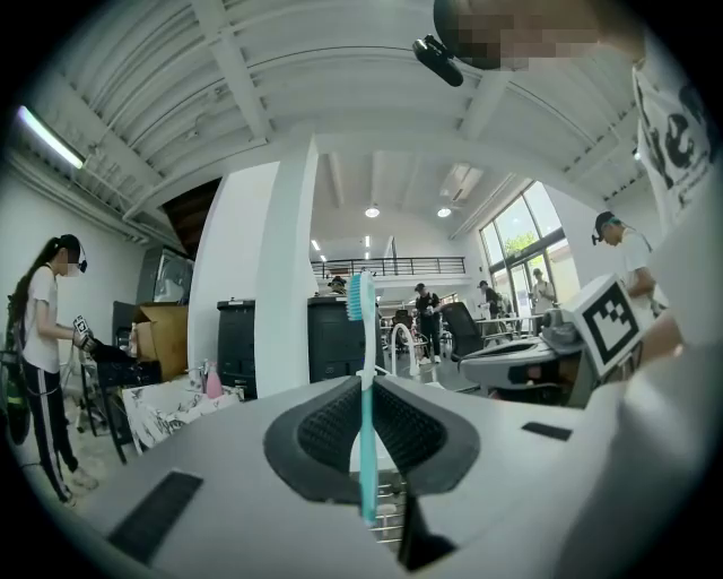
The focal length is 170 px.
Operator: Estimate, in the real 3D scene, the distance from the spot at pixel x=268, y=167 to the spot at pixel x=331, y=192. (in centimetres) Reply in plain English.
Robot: The vector from the spot at pixel x=268, y=167 to the spot at pixel x=331, y=192 has a length of 527.2 centimetres.
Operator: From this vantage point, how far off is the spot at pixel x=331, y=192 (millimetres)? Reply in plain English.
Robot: Relative to the camera, the spot at pixel x=331, y=192 sits at a depth of 6280 millimetres.
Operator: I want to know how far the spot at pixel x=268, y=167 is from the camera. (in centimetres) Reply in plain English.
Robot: The spot at pixel x=268, y=167 lies at roughly 160.8 centimetres from the camera.
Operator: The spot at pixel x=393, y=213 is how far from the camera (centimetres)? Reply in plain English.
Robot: The z-distance from the camera to the spot at pixel x=393, y=213 is 705.3 centimetres.
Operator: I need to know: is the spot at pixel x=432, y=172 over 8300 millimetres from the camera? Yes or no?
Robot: no
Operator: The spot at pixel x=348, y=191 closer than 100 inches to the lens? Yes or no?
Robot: no
